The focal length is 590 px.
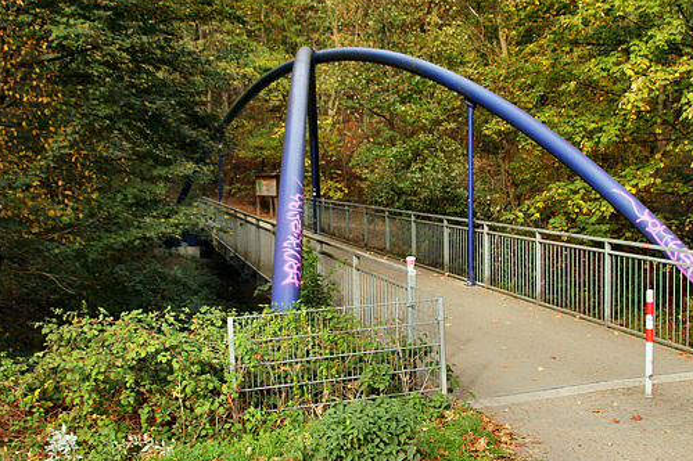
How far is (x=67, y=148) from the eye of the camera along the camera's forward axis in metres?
9.33

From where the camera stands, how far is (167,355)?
520 centimetres

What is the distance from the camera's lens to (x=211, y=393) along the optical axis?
5.42 m

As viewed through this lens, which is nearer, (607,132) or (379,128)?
(607,132)

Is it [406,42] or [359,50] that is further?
[406,42]

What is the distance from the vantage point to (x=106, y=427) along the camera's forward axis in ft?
16.4

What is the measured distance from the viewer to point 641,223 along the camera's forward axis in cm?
894

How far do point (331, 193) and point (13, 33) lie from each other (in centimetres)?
1928

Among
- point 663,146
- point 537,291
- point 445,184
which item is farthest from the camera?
point 445,184

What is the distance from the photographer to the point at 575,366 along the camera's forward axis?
6.73 metres

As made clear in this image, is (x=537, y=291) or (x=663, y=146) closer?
(x=537, y=291)

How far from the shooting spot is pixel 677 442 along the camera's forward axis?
469 centimetres

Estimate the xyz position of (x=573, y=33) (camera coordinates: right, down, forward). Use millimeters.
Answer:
(5237, -4547, 13196)

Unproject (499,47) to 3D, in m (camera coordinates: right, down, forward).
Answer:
(5.87, -7.00, 22.01)

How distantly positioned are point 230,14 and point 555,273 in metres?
9.04

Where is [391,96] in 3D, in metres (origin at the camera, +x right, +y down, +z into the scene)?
(1.49, -4.42, 19.11)

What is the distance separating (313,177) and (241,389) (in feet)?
51.7

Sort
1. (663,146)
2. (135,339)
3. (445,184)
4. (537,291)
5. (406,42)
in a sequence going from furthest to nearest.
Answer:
1. (406,42)
2. (445,184)
3. (663,146)
4. (537,291)
5. (135,339)

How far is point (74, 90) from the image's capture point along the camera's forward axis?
10.9 metres

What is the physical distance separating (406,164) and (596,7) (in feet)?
28.4

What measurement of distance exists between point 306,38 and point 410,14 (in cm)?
1271

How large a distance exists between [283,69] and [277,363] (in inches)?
579

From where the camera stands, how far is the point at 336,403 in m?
4.82
